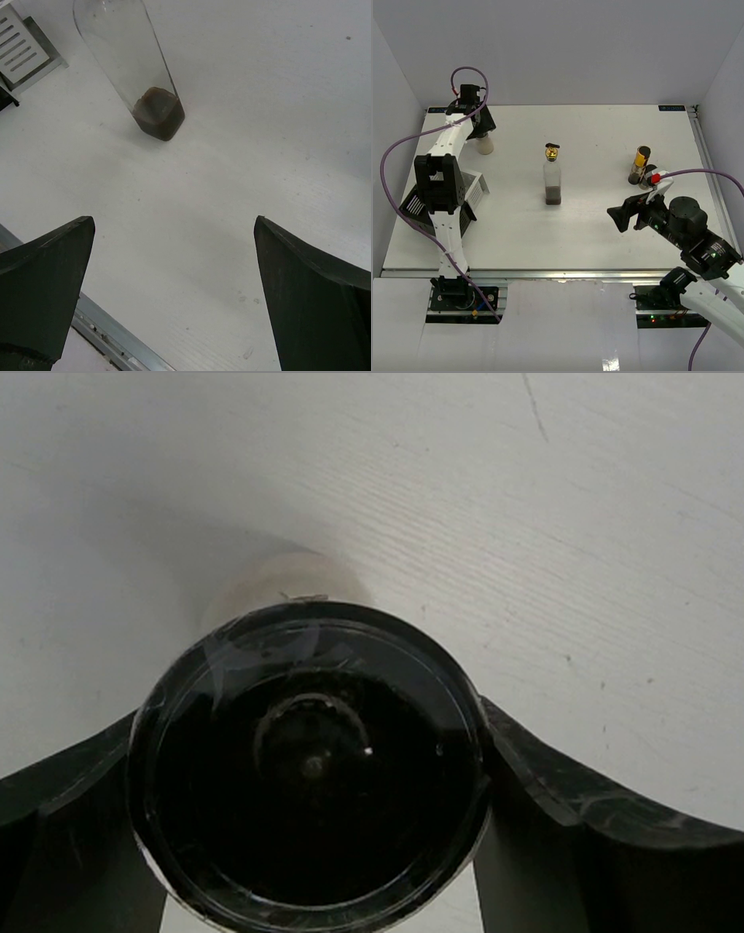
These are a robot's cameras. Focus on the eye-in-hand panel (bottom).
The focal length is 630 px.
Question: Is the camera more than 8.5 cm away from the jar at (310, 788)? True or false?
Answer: true

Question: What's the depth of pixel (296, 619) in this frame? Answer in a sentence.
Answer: Relative to the camera, pixel (296, 619) sits at a depth of 10.6 cm.

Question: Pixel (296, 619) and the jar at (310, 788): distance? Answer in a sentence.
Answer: The jar at (310, 788) lies at a distance from pixel (296, 619) of about 2.9 cm.

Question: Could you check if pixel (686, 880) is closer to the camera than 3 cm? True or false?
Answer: false

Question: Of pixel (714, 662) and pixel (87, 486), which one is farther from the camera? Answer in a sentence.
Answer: Out of pixel (87, 486) and pixel (714, 662), the one further from the camera is pixel (714, 662).

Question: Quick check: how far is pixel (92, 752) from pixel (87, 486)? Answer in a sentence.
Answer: Pixel (92, 752) and pixel (87, 486) are 14.0 cm apart.

